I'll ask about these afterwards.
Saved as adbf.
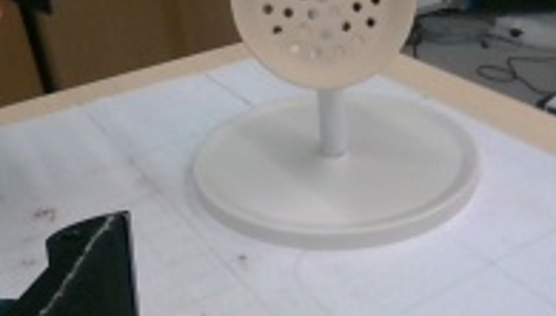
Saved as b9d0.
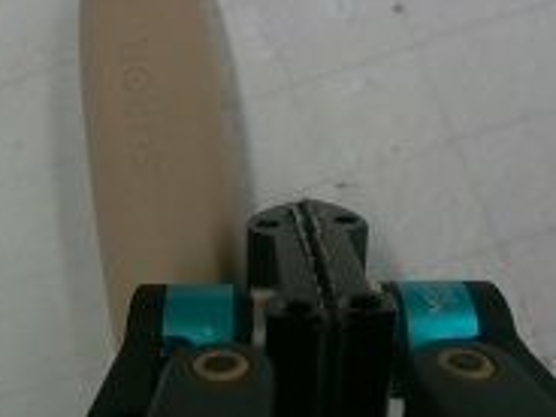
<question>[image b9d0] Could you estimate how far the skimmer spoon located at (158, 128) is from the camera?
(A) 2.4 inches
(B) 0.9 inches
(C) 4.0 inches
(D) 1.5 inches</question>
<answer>(C)</answer>
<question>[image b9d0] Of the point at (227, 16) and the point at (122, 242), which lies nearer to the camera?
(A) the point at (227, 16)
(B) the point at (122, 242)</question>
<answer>(B)</answer>
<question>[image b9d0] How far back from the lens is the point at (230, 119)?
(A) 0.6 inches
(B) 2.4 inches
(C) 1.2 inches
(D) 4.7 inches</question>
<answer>(D)</answer>
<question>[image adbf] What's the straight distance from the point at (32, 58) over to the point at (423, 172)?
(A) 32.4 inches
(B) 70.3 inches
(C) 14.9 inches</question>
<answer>(B)</answer>
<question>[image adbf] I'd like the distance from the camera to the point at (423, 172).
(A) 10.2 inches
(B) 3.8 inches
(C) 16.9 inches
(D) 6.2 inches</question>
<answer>(C)</answer>
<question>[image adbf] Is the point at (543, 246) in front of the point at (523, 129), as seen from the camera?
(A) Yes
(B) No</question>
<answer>(A)</answer>
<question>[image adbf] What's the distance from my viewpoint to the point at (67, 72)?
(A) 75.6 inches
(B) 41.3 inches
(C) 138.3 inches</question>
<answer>(A)</answer>
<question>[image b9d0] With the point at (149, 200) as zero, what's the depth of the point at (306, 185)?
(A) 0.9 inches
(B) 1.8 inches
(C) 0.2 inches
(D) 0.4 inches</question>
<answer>(A)</answer>
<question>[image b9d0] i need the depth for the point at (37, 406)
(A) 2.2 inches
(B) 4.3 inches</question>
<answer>(B)</answer>
